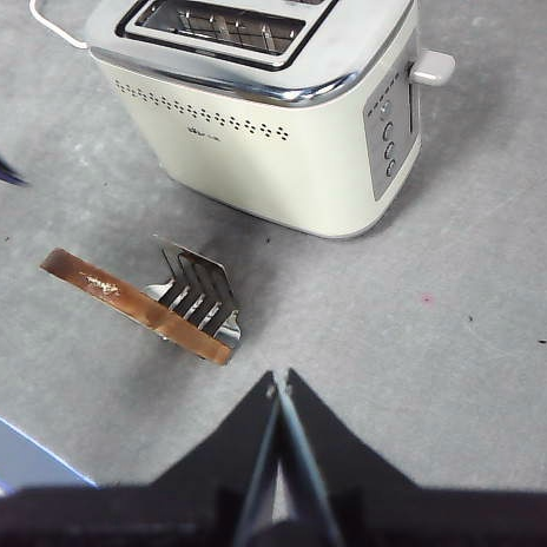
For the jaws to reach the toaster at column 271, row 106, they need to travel 6 mm left, 53 mm up and 259 mm forward.
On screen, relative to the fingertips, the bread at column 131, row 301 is higher.
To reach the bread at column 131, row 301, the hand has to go left.
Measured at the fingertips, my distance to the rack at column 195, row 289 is 368 mm.
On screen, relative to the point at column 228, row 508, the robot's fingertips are higher.
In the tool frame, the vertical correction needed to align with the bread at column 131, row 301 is 63 mm down.
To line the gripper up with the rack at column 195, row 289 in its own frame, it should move 78 mm left and 109 mm down.
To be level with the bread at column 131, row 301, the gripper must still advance 209 mm.
